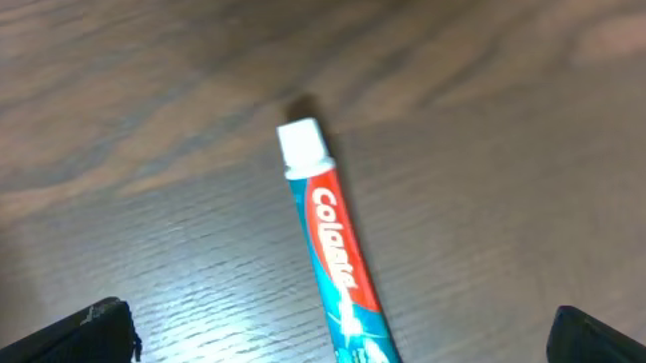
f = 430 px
viewer distance to pixel <550, 219>	0.21 meters
pixel <361, 114> observed depth	0.20 meters
direct distance pixel <361, 114>–pixel <574, 91>	0.11 meters
Euclidean pixel <550, 219>–pixel <155, 183>	0.19 meters
pixel <155, 183> depth (from camera)	0.20 meters
